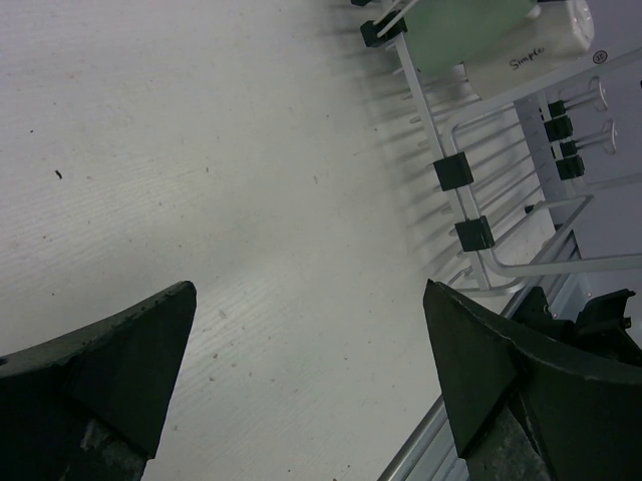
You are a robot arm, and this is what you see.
Prompt: What's the camera depth reading for the tabletop at <201, 151>, in inches? Reply in plain English.
Response: About 11.3 inches from the camera.

Prompt: What's the camera depth reading for the spot at pixel <455, 294>, in inches? Reply in plain English.
Response: About 5.0 inches from the camera.

Prompt: What's the camera depth reading for the spot at pixel <53, 112>, in inches? Reply in plain English.
Response: About 9.1 inches from the camera.

